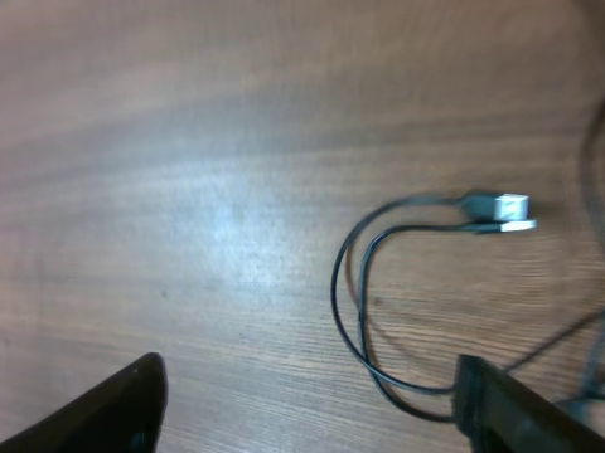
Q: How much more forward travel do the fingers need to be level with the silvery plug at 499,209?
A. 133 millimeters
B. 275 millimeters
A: A
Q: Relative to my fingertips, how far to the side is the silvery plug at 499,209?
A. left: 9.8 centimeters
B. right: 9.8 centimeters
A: B
